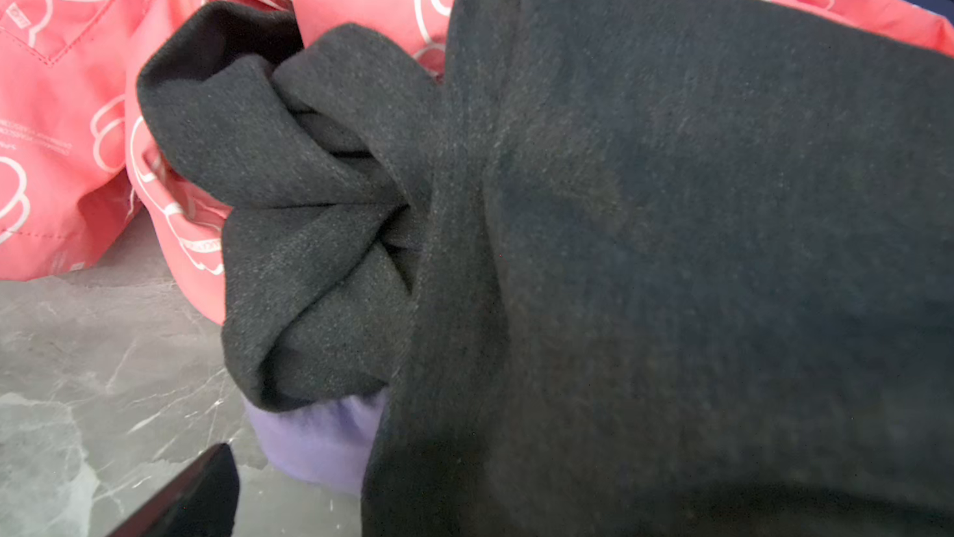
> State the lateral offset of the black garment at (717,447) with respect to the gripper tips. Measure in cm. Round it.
right by 4 centimeters
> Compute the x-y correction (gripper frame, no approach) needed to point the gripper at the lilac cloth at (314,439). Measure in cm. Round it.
left by 5 centimeters, down by 4 centimeters
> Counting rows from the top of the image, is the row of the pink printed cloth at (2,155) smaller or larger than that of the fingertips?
smaller
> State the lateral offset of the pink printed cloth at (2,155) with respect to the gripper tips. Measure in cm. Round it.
left by 18 centimeters
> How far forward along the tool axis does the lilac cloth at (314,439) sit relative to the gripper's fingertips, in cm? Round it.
around 4 centimeters
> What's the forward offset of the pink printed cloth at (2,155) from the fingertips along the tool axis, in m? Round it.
around 0.10 meters
